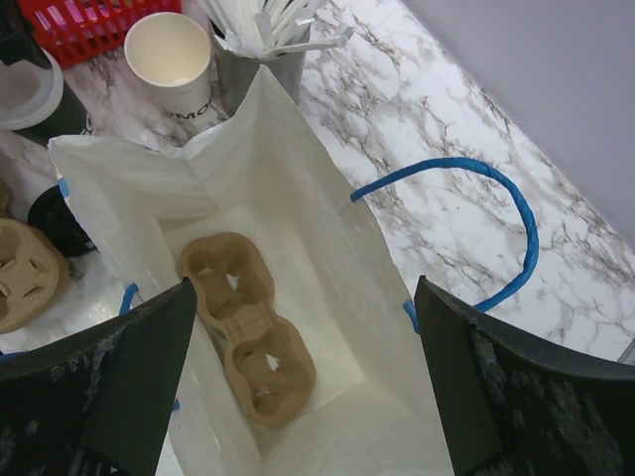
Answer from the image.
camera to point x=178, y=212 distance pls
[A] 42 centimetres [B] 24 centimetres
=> [A]
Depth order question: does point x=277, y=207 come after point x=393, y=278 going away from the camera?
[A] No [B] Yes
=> [B]
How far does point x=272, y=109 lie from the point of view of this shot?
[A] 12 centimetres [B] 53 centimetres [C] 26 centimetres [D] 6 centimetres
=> [C]
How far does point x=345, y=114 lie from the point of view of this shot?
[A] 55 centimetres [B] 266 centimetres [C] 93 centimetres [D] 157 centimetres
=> [A]
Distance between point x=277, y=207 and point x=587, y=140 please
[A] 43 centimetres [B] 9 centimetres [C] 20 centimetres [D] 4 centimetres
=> [A]
